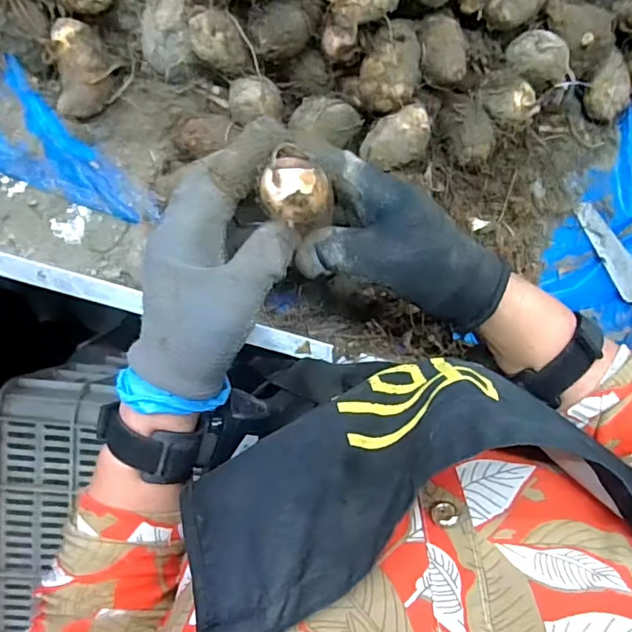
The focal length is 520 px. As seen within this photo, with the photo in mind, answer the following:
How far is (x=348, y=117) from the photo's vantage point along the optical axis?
0.452 metres

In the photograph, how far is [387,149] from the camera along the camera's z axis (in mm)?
442

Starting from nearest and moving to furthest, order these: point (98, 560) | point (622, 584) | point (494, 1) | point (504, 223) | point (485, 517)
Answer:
point (622, 584) < point (485, 517) < point (98, 560) < point (494, 1) < point (504, 223)

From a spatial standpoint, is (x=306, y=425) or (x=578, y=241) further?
(x=578, y=241)

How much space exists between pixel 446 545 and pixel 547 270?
1.194 feet

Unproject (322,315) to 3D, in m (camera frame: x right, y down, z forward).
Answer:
(0.010, 0.004, 0.490)

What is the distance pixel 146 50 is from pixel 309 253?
0.850 ft

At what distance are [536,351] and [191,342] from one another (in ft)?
0.668

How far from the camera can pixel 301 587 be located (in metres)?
0.201

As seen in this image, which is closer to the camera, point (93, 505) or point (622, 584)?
point (622, 584)

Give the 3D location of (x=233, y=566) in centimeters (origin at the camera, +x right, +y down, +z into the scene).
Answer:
(-3.5, 11.1, 21.8)

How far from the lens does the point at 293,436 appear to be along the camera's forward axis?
268 mm

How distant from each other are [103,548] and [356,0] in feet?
1.248

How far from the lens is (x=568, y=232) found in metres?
0.497

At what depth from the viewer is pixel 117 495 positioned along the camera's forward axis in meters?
0.304

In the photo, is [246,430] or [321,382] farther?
[321,382]

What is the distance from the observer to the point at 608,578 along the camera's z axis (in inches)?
7.17

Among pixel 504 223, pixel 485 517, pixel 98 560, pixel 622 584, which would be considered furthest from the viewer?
pixel 504 223

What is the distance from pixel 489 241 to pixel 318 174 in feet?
0.815

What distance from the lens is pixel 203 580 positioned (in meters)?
0.217

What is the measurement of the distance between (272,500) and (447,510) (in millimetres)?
82

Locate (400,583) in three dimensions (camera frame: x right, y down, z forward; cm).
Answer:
(3.6, 11.2, 19.9)

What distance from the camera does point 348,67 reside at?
0.432 meters
